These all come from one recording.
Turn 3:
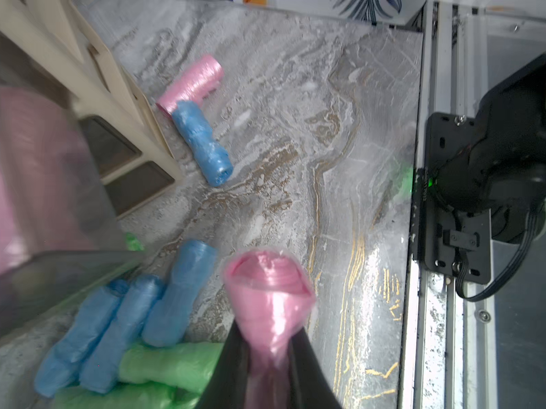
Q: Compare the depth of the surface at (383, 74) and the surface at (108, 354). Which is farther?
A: For the surface at (383, 74) versus the surface at (108, 354), the deeper object is the surface at (383, 74).
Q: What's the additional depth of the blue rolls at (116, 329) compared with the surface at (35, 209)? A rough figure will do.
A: How much farther the blue rolls at (116, 329) is than the surface at (35, 209) from the camera: 14 cm.
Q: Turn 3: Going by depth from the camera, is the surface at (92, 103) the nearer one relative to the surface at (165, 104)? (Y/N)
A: Y
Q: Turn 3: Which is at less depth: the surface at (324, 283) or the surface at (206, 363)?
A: Of the two, the surface at (324, 283) and the surface at (206, 363), the one nearest the camera is the surface at (206, 363).
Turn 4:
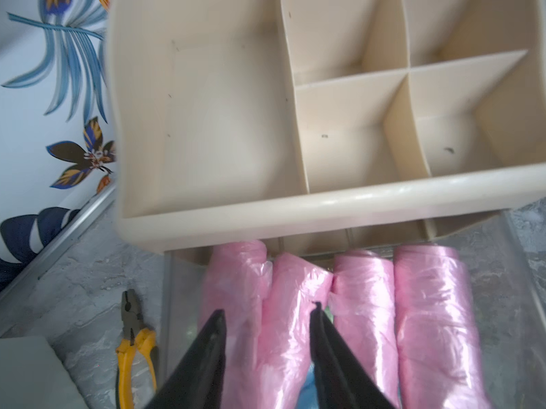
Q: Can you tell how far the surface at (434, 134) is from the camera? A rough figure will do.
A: In camera coordinates, the surface at (434, 134) has a depth of 13 cm.
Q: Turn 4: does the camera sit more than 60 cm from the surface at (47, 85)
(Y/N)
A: N
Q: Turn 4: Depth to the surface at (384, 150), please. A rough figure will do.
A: The range from the camera to the surface at (384, 150) is 13 cm.
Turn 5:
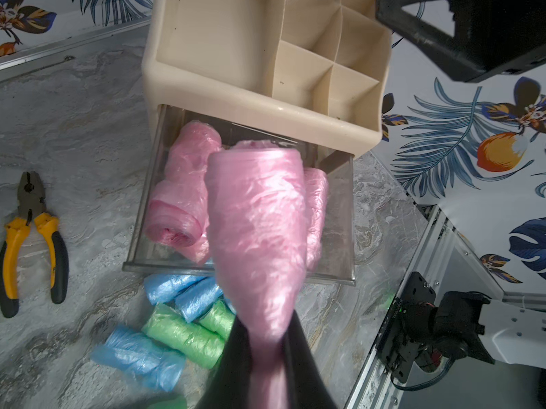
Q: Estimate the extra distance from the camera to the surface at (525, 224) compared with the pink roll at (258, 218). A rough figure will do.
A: The distance from the camera to the surface at (525, 224) exceeds that to the pink roll at (258, 218) by 44 cm.
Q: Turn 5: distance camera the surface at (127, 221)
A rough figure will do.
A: From the look of it, the surface at (127, 221) is 34 cm from the camera.
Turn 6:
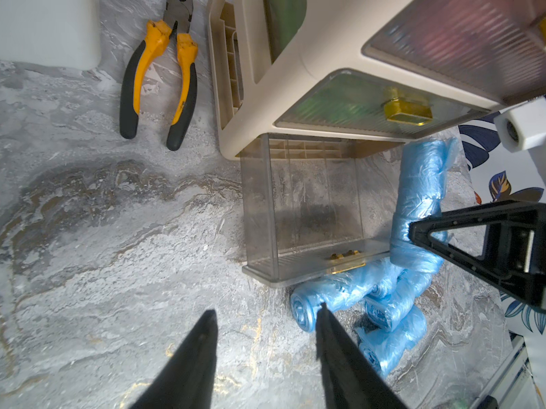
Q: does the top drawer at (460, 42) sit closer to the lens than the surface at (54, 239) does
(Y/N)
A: Y
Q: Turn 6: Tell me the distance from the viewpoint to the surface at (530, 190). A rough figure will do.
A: In camera coordinates, the surface at (530, 190) has a depth of 50 cm.
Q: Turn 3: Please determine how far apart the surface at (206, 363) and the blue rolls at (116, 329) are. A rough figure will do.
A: The segment joining the surface at (206, 363) and the blue rolls at (116, 329) has a length of 10 cm.
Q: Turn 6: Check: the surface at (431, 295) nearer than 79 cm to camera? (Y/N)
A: Y
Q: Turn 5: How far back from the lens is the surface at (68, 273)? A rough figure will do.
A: The surface at (68, 273) has a depth from the camera of 29 cm.
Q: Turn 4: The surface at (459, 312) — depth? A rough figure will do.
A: Seen from the camera, the surface at (459, 312) lies at a depth of 13 cm.
